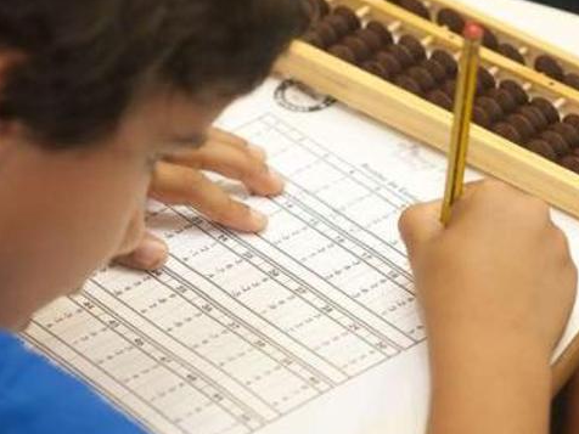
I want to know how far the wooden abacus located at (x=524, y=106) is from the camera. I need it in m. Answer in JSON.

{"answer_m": 1.37}

